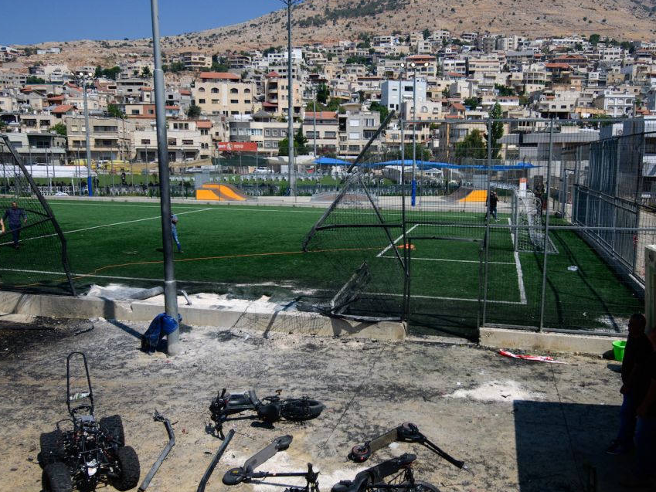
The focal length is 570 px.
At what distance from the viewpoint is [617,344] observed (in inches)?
355

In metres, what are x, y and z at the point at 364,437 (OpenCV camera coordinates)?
(0.45, 2.31, 6.85)

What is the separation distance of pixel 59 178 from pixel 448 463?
50.1 meters

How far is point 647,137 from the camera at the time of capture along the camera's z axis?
43.5 feet

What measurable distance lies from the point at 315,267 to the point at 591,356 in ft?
28.9

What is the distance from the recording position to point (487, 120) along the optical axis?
984 centimetres

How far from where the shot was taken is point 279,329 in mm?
11114

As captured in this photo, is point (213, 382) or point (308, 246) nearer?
point (213, 382)

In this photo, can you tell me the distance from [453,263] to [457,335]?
6923 mm

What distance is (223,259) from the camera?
18.4 meters

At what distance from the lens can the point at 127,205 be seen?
3894 cm

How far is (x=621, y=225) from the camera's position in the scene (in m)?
15.3

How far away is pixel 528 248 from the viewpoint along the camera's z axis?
788 inches

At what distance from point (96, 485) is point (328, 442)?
2.49 meters

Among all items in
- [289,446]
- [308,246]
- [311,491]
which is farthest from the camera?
[308,246]

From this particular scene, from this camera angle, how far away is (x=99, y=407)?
7.94 meters

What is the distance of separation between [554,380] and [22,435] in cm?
726

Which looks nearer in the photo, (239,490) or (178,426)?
(239,490)

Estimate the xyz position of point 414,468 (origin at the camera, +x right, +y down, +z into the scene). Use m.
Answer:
(0.95, 2.42, 6.14)

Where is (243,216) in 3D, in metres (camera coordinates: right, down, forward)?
(-4.55, -1.61, 31.40)

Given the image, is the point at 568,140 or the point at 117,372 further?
the point at 568,140

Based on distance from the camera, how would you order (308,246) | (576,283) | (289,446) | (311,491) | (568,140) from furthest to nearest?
(568,140) > (576,283) > (308,246) > (289,446) > (311,491)

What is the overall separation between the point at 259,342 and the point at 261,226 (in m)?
16.7
